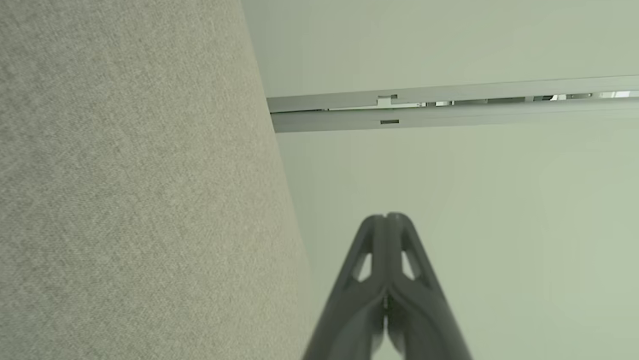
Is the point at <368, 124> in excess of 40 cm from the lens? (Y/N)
Y.
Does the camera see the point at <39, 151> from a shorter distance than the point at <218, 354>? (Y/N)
Y.
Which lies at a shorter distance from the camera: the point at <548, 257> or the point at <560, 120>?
The point at <560, 120>.
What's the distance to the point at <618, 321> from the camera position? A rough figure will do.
About 94 cm.
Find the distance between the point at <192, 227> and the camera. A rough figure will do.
About 28 cm.
